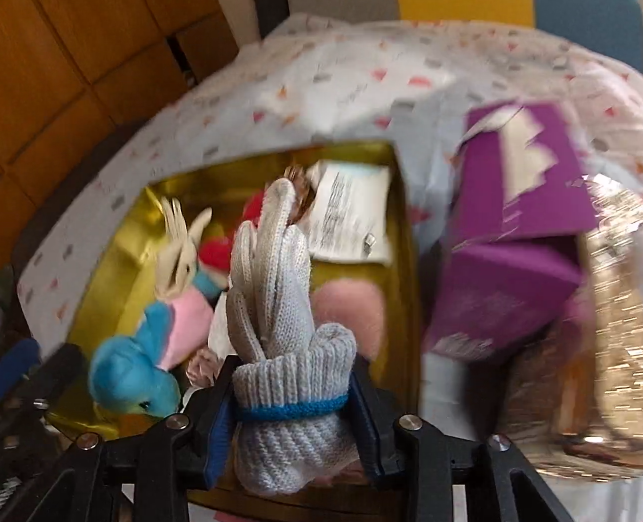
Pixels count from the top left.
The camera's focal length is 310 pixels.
**Question:** Range to the surface at <444, 332>? Report lengths in inches. Roughly is fine. Answer in JSON.
**Answer:** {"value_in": 6}

**Question:** Can you see whether the surface at <531, 435> or the surface at <176, 98> is farther from the camera? Answer in JSON.
**Answer:** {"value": "surface at <176, 98>"}

**Question:** Please identify which of the surface at <474, 99> and the surface at <349, 207> is nearest the camera. Answer in JSON.
**Answer:** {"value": "surface at <349, 207>"}

**Question:** Which lies at a shorter distance from the camera: the surface at <191, 352> or the surface at <174, 232>? Answer in JSON.
**Answer:** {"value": "surface at <191, 352>"}

**Question:** Distance between the surface at <176, 98> and the surface at <174, 232> please
Report lengths in inches. Roughly is fine. Answer in JSON.
**Answer:** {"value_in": 44}

**Question:** How far apart are the surface at <191, 352> and the surface at <474, 99> in real space, point to point? Report lengths in inches. Roughly is fine. Answer in JSON.
**Answer:** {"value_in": 19}

